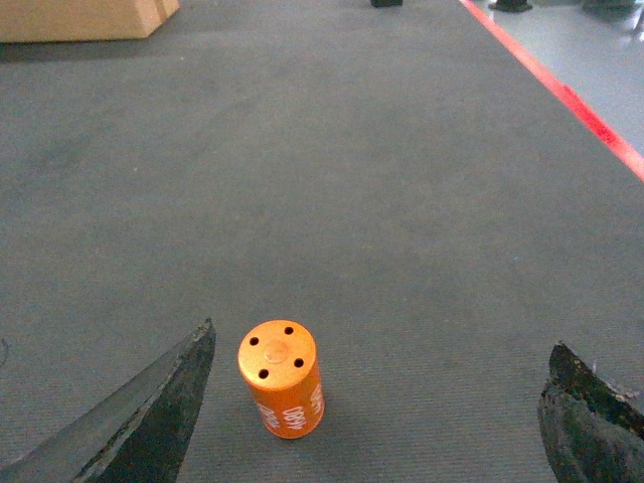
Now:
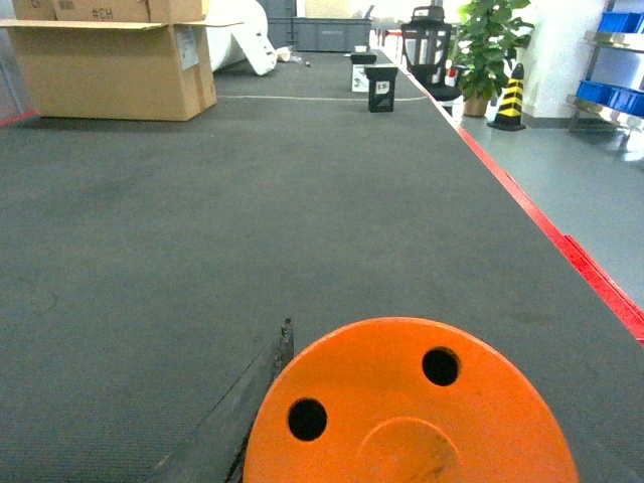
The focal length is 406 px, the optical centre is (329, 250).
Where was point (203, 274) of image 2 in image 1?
[206, 287]
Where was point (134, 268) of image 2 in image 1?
[109, 284]
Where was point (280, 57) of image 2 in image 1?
out of view
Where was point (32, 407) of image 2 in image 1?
out of view
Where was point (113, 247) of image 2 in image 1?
[76, 249]
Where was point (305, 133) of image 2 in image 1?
[300, 45]
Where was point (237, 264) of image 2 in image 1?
[250, 265]
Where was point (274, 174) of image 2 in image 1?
[272, 112]
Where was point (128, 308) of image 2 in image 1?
[110, 358]
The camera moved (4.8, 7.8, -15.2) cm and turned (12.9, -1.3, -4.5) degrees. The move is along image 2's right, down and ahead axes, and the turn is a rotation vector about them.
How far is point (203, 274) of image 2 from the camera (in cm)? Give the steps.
Same point in image 1: (206, 287)
Lens distortion: small
Corrected for the turn = (206, 287) rotated by (-12.9, 1.3, 4.5) degrees = (204, 372)
Parallax in y = 372 - 274 = 98 px
Pixels from centre = 372 - 250 = 122 px
Depth = (focal length * move down - pixels from centre * move ahead) / parallax = (406 * 7.8 - 122 * (-15.2)) / 98 = (3166.8 - (-1854.4)) / 98 = 5021.2 / 98 = 51.2 cm
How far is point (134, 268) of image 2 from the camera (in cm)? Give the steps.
Same point in image 1: (109, 284)
Lens distortion: small
Corrected for the turn = (109, 284) rotated by (-12.9, 1.3, 4.5) degrees = (107, 360)
Parallax in y = 360 - 268 = 92 px
Pixels from centre = 360 - 250 = 110 px
Depth = (focal length * move down - pixels from centre * move ahead) / parallax = (406 * 7.8 - 110 * (-15.2)) / 92 = (3166.8 - (-1672)) / 92 = 4838.8 / 92 = 52.6 cm
